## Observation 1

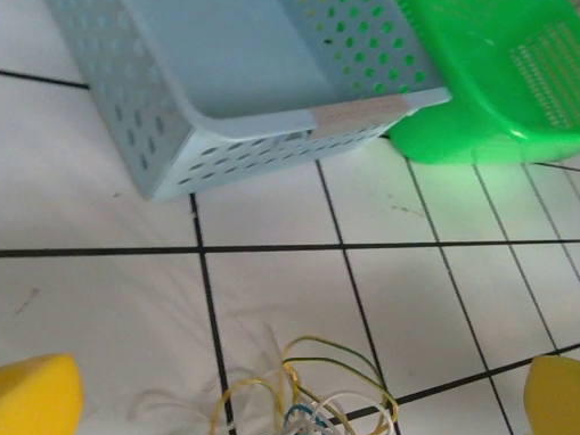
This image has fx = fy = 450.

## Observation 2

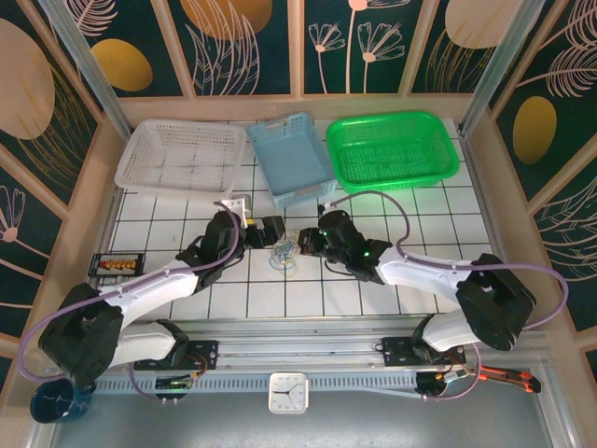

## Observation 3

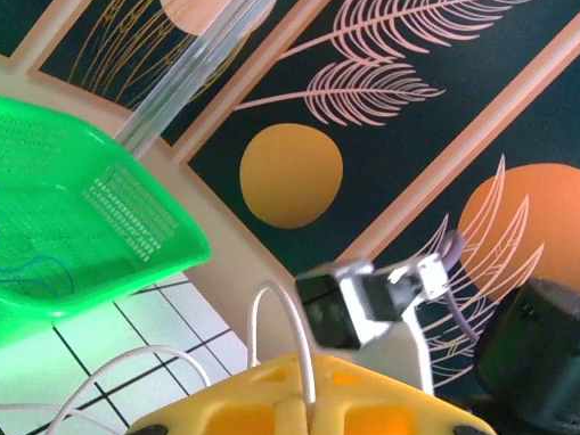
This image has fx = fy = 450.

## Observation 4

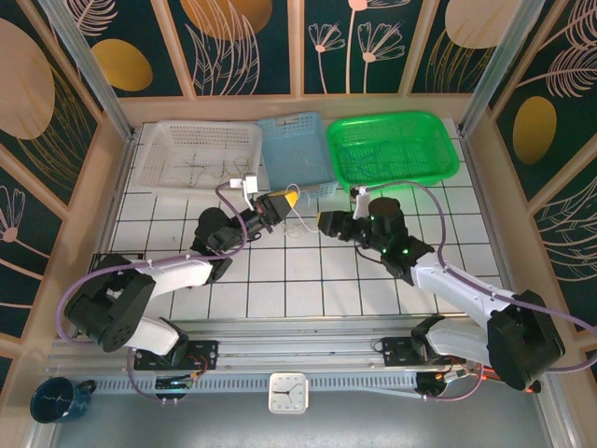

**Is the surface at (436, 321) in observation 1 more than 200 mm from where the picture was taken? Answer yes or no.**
yes

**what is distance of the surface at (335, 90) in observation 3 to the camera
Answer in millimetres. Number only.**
737

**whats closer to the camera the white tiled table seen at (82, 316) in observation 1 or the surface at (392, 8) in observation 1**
white tiled table seen at (82, 316) in observation 1

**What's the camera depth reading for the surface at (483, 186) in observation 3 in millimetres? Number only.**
670

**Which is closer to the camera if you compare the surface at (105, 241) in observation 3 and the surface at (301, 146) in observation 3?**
surface at (105, 241) in observation 3

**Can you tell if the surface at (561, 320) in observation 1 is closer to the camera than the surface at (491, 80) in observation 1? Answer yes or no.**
yes

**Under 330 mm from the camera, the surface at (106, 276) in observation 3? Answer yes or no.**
no

